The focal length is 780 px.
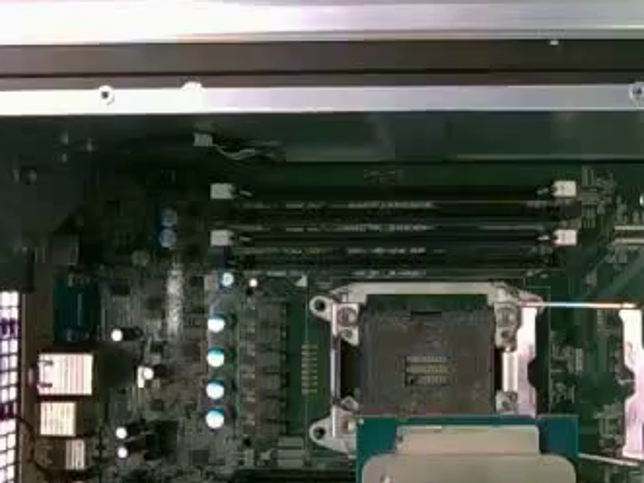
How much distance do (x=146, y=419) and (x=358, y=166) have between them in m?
0.146

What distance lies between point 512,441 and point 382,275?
0.629 feet

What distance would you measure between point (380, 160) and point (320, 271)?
0.056 meters

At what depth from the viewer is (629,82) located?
0.187 m

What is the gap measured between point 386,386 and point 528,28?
181 mm

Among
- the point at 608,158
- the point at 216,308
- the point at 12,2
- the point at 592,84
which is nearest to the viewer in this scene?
the point at 592,84

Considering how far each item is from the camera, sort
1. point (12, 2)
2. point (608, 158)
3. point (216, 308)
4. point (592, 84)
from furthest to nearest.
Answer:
point (12, 2), point (216, 308), point (608, 158), point (592, 84)

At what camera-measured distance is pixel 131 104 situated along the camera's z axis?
0.206 metres

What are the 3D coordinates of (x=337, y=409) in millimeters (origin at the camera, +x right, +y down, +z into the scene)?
(7, 73, 338)

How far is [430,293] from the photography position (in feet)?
1.109

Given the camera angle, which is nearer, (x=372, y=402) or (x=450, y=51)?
(x=450, y=51)

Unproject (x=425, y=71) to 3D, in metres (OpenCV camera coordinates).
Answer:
(0.026, -0.043, 0.195)

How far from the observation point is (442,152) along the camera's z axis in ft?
1.069

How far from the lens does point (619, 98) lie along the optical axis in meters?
0.187

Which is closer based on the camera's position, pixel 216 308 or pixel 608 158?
pixel 608 158

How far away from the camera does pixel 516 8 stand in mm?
360

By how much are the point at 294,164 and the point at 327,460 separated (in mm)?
132

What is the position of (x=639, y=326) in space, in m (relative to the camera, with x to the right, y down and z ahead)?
(0.139, 0.037, 0.324)

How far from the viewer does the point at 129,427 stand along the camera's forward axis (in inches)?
13.75

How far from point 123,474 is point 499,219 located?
19.9 cm

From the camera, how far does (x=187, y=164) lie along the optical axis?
35.7 centimetres

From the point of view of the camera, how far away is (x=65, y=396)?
0.335 m

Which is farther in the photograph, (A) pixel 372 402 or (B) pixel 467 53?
(A) pixel 372 402
